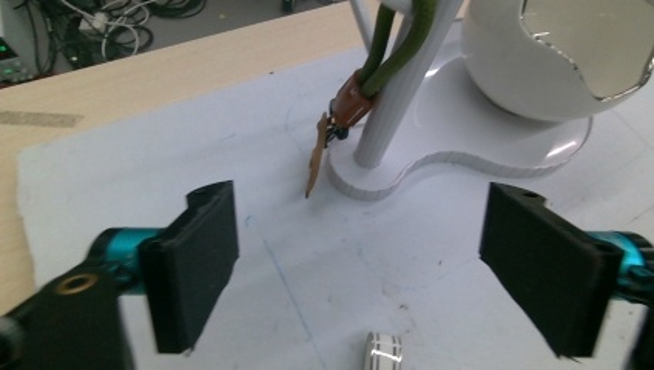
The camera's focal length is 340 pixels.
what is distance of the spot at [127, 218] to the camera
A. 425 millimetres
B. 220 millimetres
B
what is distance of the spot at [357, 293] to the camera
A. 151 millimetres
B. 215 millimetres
B
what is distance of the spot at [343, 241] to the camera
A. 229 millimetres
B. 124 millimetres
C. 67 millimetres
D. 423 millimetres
A
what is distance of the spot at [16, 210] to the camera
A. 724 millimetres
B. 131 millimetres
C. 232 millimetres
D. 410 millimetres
C
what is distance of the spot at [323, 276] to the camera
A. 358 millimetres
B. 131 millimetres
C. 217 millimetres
C
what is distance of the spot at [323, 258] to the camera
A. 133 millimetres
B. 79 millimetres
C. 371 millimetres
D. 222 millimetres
D
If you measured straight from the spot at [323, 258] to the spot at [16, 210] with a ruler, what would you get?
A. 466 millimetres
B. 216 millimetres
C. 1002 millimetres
B
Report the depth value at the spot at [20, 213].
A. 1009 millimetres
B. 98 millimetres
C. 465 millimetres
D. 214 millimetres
D
